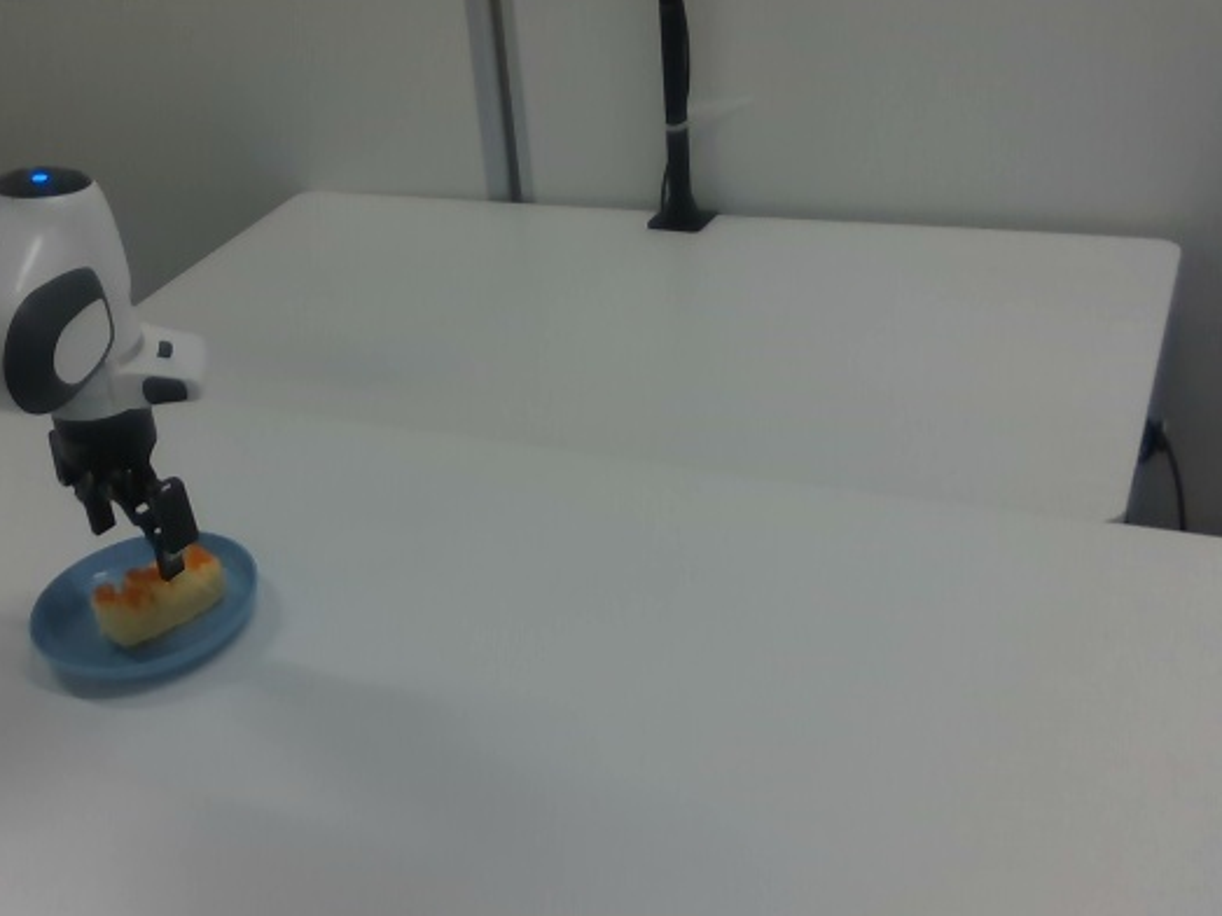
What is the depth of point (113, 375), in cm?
104.9
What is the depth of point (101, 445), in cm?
109.1
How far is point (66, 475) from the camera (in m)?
1.198
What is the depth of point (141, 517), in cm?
114.1
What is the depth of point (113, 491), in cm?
113.3
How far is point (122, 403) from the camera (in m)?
1.065
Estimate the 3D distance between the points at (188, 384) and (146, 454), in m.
0.085
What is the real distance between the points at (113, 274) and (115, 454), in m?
0.152
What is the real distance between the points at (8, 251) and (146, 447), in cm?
21.6
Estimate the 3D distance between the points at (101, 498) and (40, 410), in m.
0.257
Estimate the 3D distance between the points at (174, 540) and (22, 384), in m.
0.231
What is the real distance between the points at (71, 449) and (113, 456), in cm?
3.4
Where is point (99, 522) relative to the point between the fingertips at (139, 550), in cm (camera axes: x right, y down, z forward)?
-3.7, -2.4, 1.2
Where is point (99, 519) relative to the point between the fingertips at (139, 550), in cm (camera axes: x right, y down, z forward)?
-3.7, -2.6, 1.0
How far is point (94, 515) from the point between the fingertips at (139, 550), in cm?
4.9
